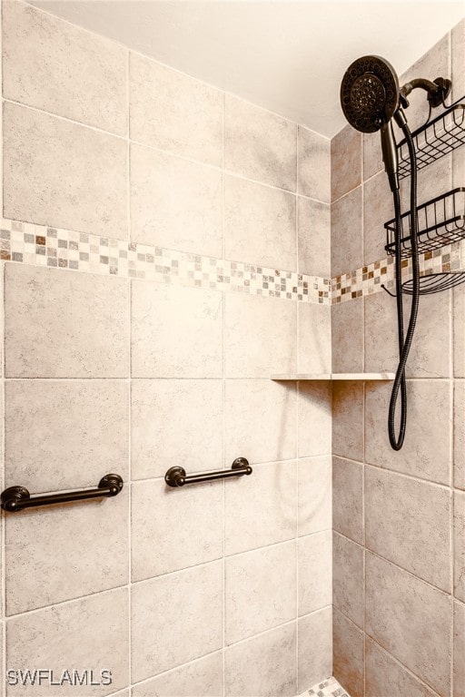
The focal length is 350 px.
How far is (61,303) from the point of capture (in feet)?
2.88

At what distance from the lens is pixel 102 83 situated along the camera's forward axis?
937 mm

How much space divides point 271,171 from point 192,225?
1.21 feet

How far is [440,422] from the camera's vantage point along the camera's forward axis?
910 millimetres

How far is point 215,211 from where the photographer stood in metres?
1.09

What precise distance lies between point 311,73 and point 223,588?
5.15ft

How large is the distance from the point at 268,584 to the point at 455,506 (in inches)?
25.1

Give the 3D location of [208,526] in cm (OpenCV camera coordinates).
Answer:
(-7, 53, 105)

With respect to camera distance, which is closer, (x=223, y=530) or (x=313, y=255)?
(x=223, y=530)

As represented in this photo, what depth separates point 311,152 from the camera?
4.22 ft

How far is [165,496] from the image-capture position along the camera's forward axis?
0.99 metres

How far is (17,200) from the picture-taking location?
32.7 inches

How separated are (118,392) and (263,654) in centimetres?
97

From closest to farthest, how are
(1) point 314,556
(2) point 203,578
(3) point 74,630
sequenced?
(3) point 74,630
(2) point 203,578
(1) point 314,556

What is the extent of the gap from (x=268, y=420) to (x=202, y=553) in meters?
0.44

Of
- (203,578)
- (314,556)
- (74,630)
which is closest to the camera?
(74,630)

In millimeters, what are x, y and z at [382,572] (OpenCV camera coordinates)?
(453, 674, 1067)

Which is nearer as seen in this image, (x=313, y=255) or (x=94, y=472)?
(x=94, y=472)

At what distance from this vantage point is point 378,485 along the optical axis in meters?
1.09

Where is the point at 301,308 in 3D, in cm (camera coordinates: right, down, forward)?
(24, -14, 125)

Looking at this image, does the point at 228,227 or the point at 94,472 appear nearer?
the point at 94,472

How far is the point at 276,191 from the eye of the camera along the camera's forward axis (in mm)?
1205

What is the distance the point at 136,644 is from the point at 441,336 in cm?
114
